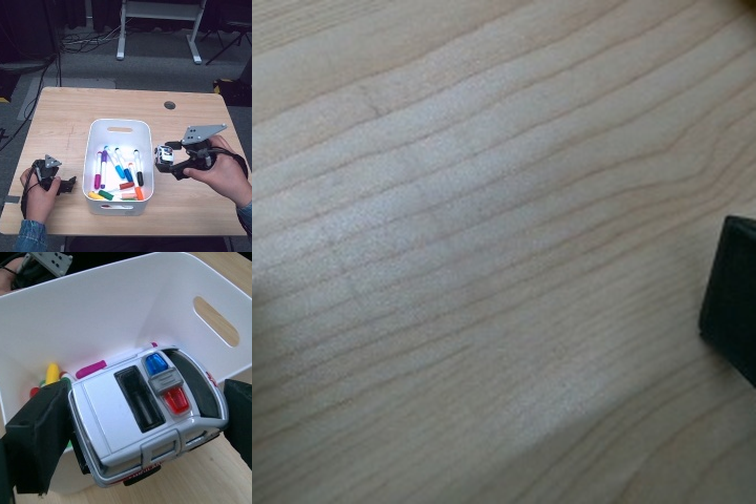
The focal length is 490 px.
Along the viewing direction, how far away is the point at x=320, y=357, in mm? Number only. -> 90
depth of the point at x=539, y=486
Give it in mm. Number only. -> 87
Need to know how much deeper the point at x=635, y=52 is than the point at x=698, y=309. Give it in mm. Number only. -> 24
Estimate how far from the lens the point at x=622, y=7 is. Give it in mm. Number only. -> 134
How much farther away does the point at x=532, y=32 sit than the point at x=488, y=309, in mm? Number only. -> 29
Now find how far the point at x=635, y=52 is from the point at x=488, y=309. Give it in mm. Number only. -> 78
